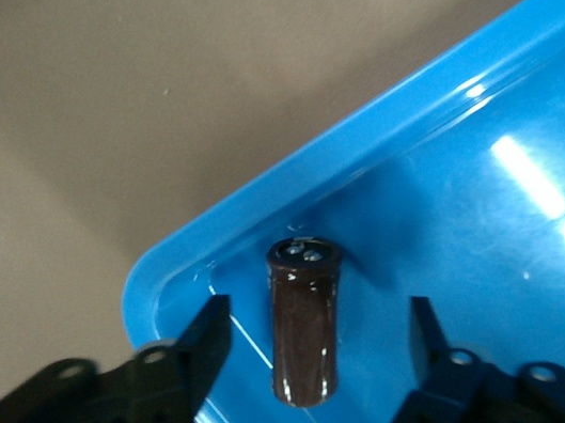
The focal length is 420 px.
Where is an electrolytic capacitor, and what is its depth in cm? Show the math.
Position in the image: (304, 327)
Endpoints: (272, 322), (336, 322)
Span in pixels = 336 − 272 = 64 px
Actual span ≈ 2.4 cm
Distance from the camera = focal length × actual span ÷ span in pixels = 420 × 2.4 ÷ 64 = 15.8 cm
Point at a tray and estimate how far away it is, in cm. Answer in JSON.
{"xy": [374, 135], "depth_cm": 13.4}
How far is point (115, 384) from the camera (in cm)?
10.7
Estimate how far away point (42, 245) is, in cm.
19.1
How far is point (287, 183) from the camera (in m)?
0.140
